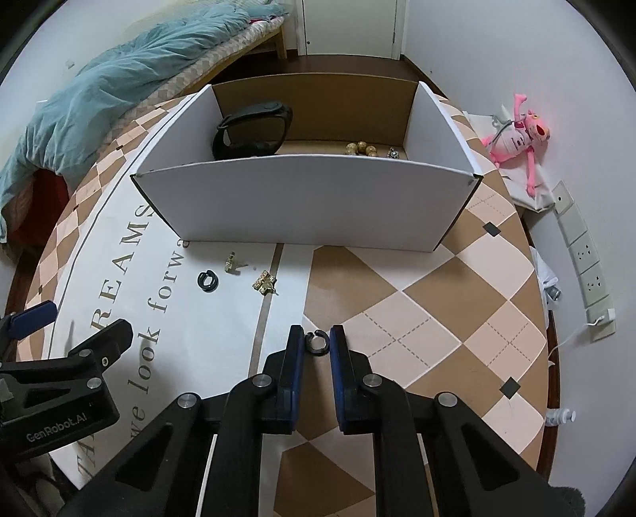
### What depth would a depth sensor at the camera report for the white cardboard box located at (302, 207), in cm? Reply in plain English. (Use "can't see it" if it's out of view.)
12.3 cm or so.

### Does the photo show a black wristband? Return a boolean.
true

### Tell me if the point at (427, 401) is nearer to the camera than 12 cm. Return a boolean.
true

